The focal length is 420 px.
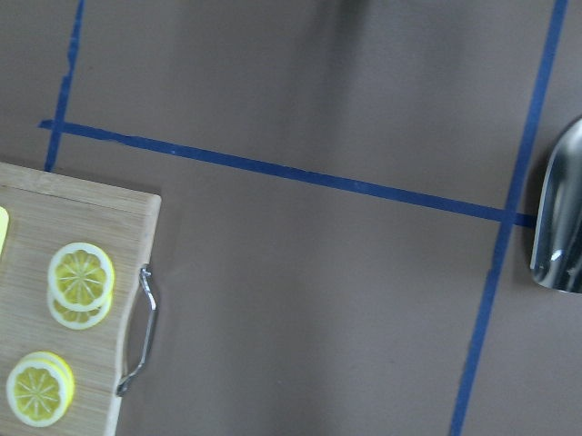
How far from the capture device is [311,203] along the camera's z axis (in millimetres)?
360

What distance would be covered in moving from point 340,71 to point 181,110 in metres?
0.142

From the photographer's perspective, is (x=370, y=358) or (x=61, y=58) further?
(x=61, y=58)

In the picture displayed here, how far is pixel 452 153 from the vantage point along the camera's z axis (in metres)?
0.347

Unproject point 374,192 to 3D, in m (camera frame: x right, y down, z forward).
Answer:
(0.069, -0.021, 0.354)

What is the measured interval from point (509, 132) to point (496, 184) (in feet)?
0.144

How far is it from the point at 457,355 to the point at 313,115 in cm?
23.5

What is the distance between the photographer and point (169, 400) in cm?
37.6

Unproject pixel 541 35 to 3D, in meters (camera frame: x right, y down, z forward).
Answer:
(0.201, -0.146, 0.338)

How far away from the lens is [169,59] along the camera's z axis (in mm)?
371

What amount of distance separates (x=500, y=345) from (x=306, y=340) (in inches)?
6.29

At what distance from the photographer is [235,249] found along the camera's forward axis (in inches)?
14.48

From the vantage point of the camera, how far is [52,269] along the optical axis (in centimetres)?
36.0

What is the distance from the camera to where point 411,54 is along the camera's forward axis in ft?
1.145

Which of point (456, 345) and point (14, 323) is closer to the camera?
point (456, 345)

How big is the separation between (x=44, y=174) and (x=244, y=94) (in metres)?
0.190

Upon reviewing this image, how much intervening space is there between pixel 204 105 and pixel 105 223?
0.134 metres

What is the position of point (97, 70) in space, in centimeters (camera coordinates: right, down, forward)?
(-17.5, -13.2, 37.9)

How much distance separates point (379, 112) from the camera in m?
0.352

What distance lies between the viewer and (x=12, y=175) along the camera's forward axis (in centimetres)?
37.2
